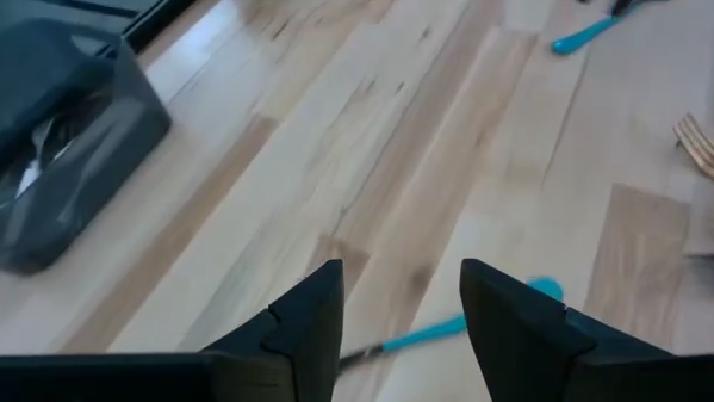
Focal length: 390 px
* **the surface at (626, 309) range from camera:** 8 inches
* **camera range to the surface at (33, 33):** 14 inches
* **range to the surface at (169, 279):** 11 inches
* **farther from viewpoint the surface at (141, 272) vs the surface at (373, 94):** The surface at (373, 94)
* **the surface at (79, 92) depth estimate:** 16 inches
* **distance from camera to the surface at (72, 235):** 12 inches
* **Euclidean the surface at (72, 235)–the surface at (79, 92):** 7 inches
